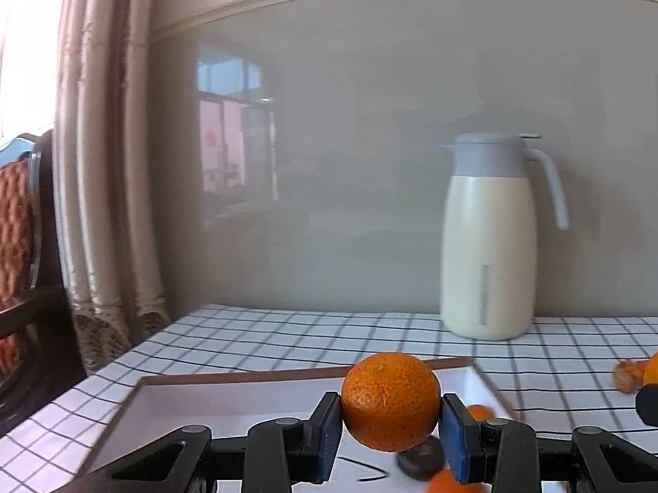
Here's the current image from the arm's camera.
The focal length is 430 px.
**Question:** How much distance separates the camera from the shallow white brown-rimmed tray @ x=234, y=401? Round it. Don't use digits.
**Answer:** thirty-eight centimetres

**Question:** How much distance separates the camera from the dimpled orange mandarin @ x=391, y=401? Round it. Don't use digits.
**Answer:** fourteen centimetres

**Question:** The dimpled orange mandarin @ x=391, y=401: how wide? Round it. Don't use digits.
**Answer:** three centimetres

